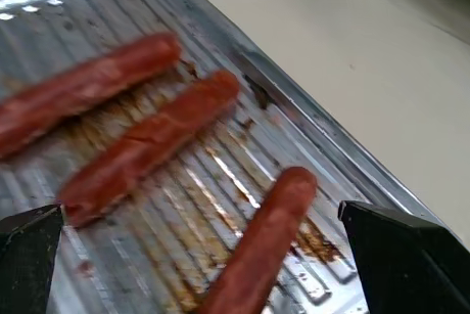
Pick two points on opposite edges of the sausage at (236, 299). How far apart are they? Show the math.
Physical size ≈ 1.8 cm
Edge pixels: (209, 285), (260, 312)
Size in the image = √((260 − 209)² + (312 − 285)²) = 58 px
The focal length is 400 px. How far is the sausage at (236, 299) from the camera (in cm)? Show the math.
Depth = focal length × physical size / size in the image = 400 × 1.8 / 58 = 12.4 cm
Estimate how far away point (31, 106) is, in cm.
14.5
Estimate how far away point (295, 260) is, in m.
0.141
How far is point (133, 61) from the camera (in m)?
0.166
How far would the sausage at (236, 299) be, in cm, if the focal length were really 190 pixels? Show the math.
Depth = focal length × physical size / size in the image = 190 × 1.8 / 58 = 5.9 cm
